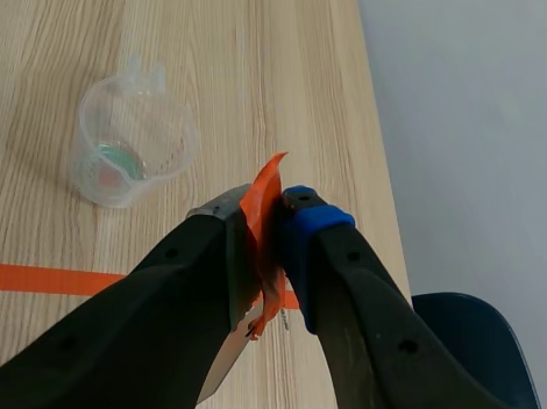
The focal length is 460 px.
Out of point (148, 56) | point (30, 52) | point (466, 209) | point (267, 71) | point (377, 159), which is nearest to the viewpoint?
point (30, 52)

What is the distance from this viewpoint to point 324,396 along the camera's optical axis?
1.544ft

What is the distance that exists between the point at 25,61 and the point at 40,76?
0.058 feet

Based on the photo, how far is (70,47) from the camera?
18.10 inches

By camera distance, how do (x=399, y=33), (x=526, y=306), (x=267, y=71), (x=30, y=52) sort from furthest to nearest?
(x=526, y=306) > (x=399, y=33) > (x=267, y=71) > (x=30, y=52)

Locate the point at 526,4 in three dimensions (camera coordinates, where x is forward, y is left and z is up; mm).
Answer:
(738, -439, 350)

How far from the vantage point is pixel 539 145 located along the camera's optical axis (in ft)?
2.91

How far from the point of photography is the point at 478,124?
3.022 ft

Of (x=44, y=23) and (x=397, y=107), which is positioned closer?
(x=44, y=23)

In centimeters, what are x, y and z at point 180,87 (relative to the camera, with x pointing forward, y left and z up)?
(51.7, 10.2, 13.1)

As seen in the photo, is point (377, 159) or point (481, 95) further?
point (481, 95)

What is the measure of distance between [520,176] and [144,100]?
2.802 feet

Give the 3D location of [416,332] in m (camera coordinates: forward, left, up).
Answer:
(0.067, -0.021, -0.019)

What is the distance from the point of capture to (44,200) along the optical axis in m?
0.40

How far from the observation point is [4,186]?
38.2 centimetres

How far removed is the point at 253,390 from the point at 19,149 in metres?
0.29

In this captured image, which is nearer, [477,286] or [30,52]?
[30,52]

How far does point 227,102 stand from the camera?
54.7 cm

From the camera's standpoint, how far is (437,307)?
607mm

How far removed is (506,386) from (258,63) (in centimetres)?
52.6

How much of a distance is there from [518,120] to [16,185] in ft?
2.85

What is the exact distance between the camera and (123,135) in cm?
45.6

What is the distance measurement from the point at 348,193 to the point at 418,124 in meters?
0.47
